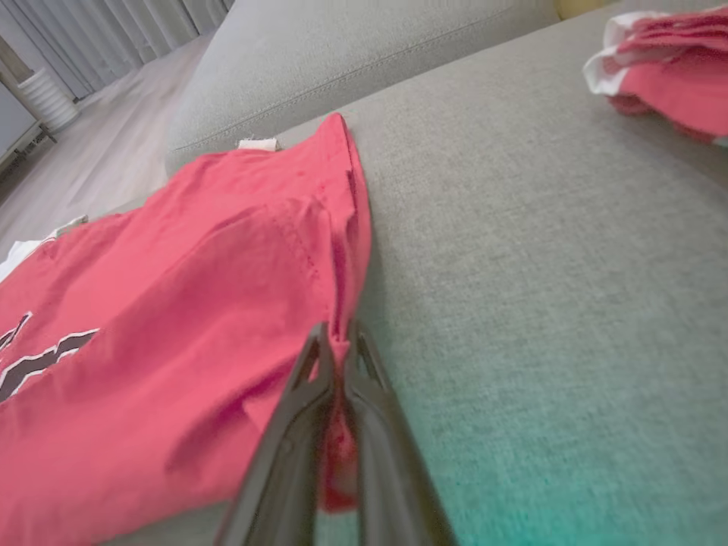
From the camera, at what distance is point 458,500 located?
0.323ft

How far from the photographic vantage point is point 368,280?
0.155m

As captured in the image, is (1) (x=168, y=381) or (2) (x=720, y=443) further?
(1) (x=168, y=381)

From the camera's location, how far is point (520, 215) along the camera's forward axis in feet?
0.511

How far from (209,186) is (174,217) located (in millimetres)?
30

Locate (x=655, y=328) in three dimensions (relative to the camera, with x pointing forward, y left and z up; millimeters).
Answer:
(113, -85, -16)

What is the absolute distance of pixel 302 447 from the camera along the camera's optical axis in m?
0.066

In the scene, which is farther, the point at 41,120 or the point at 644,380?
the point at 41,120

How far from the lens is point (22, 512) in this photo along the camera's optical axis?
0.114 m

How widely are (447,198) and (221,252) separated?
0.334 feet

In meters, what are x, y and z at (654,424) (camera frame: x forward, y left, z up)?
(0.098, -0.076, -0.039)

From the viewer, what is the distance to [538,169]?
171mm

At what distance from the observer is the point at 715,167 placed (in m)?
0.145

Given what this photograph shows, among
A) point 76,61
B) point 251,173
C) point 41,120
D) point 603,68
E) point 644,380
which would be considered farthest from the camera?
point 76,61

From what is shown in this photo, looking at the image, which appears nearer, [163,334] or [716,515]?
[716,515]

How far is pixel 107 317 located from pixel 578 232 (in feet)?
0.731

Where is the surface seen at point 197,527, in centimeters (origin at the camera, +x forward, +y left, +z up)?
(10.8, 5.3, -8.1)

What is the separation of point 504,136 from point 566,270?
90 mm

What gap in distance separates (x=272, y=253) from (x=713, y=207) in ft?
0.503

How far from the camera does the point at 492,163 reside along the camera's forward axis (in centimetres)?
18.3

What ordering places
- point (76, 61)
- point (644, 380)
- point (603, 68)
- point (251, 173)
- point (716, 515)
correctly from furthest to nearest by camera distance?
1. point (76, 61)
2. point (251, 173)
3. point (603, 68)
4. point (644, 380)
5. point (716, 515)

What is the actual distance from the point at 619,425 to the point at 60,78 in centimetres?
447.1

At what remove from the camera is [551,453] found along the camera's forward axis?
0.328ft
